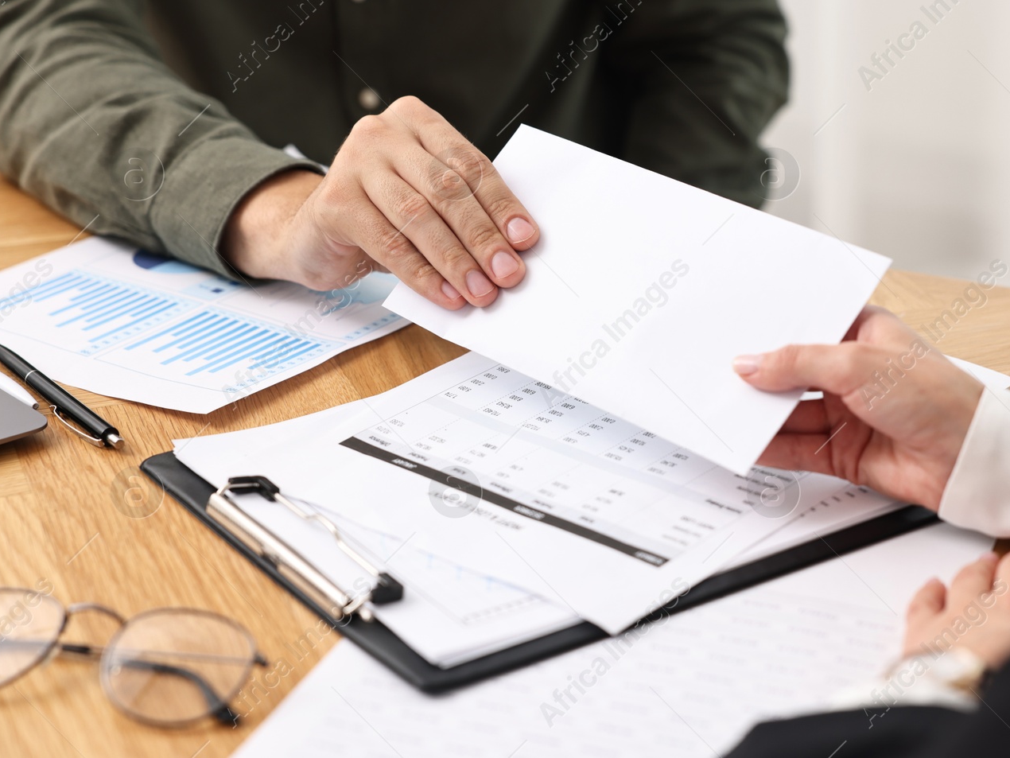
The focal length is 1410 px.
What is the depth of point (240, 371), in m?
0.69
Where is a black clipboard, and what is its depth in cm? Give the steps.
Position in the image: (549, 643)
Endpoints: (141, 464), (930, 522)
Apparent span = √((930 − 141)² + (522 − 464)²) = 791 px
True span ≈ 29.9 cm
Depth = focal length × true span / apparent span = 1410 × 29.9 / 791 = 53.3 cm
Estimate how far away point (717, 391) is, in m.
0.57
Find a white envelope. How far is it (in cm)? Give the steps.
Position in the image: (656, 297)
Endpoints: (396, 290), (843, 336)
Apparent span = √((843 − 396)² + (336 − 290)²) = 449 px
True span ≈ 19.4 cm
Depth = focal length × true span / apparent span = 1410 × 19.4 / 449 = 60.9 cm
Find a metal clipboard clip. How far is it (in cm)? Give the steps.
Position in the image: (292, 557)
Endpoints: (218, 491), (386, 603)
Apparent span = √((386 − 218)² + (603 − 491)²) = 202 px
True span ≈ 7.7 cm
Depth = focal length × true span / apparent span = 1410 × 7.7 / 202 = 53.7 cm
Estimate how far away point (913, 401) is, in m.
0.57
